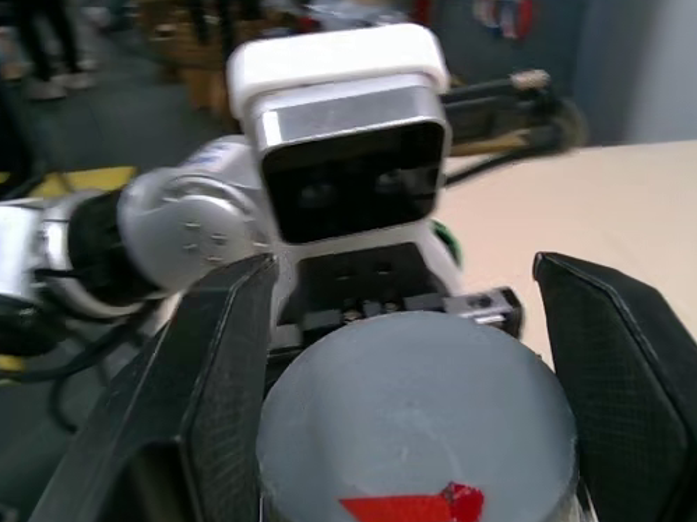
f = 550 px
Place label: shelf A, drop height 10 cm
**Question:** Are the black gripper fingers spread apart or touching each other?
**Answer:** The black fingers are spread apart, one on each side of the round grey object.

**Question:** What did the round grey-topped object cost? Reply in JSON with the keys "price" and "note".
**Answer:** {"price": null, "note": "The photo doesn't show what it cost, so I can't tell."}

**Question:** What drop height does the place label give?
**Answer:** 10 cm

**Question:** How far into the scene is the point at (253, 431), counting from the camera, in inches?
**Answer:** 3.2

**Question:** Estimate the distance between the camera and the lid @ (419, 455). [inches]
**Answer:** 3.0

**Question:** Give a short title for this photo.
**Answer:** Robot gripper around a grey-topped object

